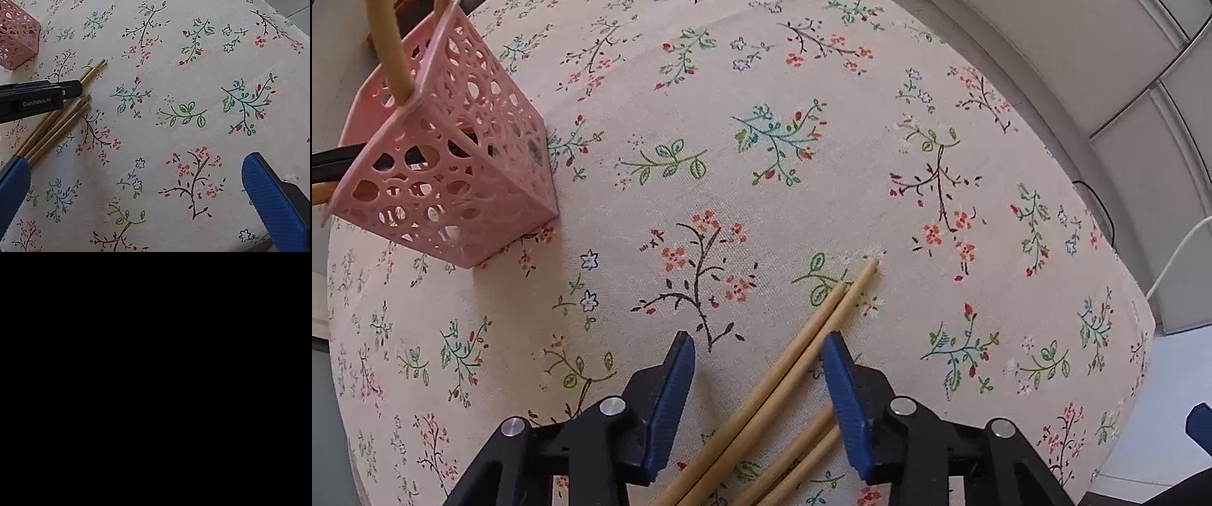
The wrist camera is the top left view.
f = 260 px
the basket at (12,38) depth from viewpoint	31.1 cm
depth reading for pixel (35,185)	27.5 cm
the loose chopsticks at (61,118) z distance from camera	28.3 cm
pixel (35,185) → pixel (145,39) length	20.8 cm
